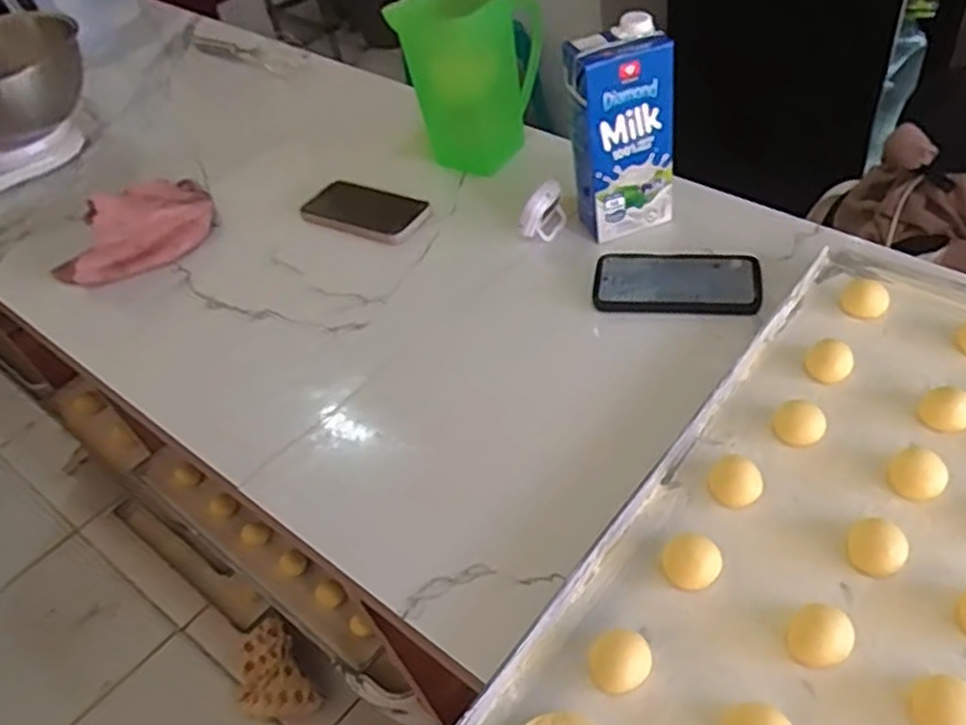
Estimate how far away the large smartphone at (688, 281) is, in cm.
77.4
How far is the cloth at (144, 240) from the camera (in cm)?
85.1
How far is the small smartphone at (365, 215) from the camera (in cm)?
88.1
